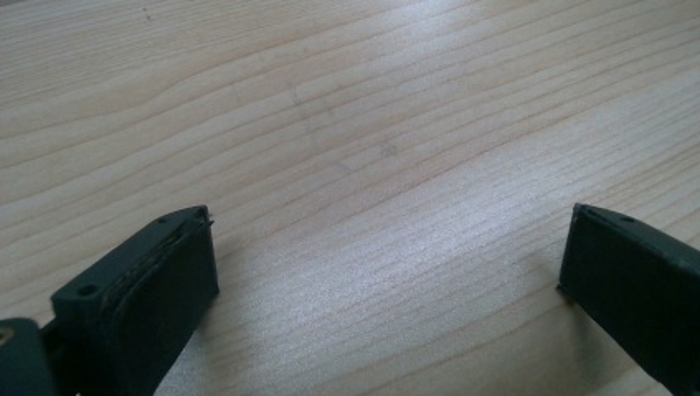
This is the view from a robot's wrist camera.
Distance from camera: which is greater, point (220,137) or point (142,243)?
Point (220,137)
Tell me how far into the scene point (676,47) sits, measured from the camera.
135 millimeters
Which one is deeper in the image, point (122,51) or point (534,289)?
Point (122,51)
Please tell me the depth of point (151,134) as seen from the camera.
121 millimeters
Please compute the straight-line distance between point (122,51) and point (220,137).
60 millimeters
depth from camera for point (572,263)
83 millimeters
